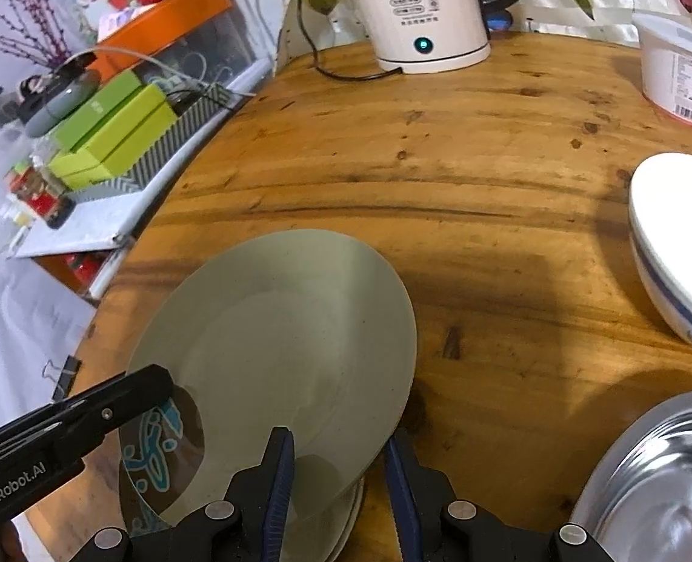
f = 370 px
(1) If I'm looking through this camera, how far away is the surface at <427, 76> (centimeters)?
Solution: ~36.9 centimeters
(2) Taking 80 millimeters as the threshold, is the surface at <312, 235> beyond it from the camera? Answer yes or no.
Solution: yes
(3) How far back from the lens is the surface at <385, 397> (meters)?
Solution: ~0.118 meters
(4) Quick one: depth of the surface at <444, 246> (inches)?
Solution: ~8.6 inches
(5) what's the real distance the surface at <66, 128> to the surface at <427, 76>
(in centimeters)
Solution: ~48.4 centimeters
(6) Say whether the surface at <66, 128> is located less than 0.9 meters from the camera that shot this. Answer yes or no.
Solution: yes
